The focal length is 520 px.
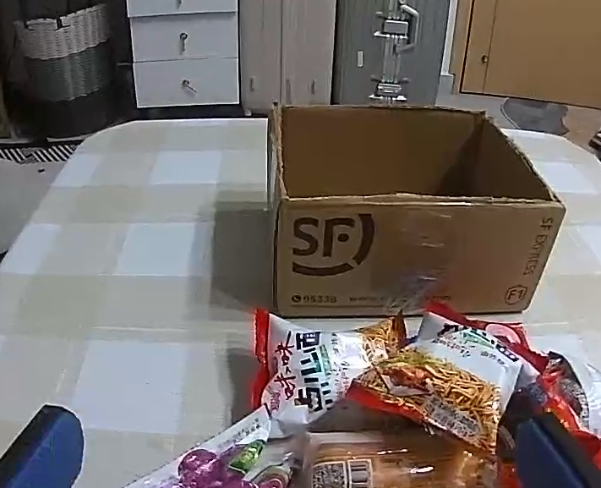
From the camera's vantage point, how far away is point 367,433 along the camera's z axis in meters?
0.299

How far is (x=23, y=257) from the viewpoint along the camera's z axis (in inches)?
18.87

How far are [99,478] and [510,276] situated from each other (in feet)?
1.165

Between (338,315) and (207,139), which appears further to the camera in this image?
(207,139)

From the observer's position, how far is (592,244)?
1.843ft

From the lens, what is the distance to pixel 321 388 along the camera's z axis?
319 mm

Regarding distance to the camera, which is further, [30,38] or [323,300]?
[30,38]

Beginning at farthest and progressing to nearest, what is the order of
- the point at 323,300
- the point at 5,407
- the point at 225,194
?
the point at 225,194
the point at 323,300
the point at 5,407

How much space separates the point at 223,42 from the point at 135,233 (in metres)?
1.439

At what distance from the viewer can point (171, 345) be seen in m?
0.399

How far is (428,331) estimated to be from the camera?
345 millimetres

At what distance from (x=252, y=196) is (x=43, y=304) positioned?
0.866ft

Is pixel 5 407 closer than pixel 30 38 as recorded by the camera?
Yes

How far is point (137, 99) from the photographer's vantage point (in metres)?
1.869

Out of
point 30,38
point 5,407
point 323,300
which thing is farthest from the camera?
point 30,38

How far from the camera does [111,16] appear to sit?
1782 mm

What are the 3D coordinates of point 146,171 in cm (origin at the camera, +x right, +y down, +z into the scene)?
(-19.3, -9.2, 63.3)

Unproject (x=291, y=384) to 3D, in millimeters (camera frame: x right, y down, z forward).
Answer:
(-6, 90, 328)

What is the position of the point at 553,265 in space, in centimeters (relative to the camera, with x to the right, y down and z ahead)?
(27.5, 2.2, 52.1)

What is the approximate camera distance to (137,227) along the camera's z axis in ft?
1.734

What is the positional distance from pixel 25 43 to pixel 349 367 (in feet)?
6.129

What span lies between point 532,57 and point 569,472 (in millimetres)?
2717

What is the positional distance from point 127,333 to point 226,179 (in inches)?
10.54
